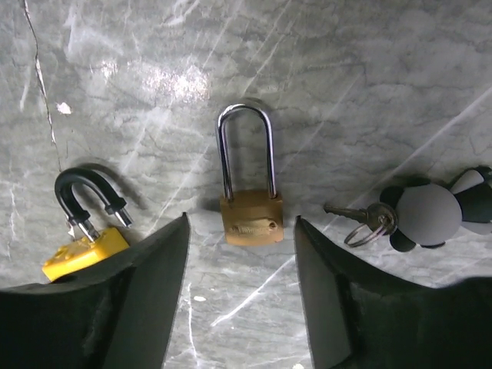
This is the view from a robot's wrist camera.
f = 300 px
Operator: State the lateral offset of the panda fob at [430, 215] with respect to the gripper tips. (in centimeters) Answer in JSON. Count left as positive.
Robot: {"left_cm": -8.1}
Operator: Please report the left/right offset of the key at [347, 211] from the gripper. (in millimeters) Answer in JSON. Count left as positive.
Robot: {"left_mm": -51}
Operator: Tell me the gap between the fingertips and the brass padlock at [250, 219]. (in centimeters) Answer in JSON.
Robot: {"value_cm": 0.5}
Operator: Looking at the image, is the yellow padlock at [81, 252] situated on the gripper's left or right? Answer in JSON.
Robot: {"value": "left"}
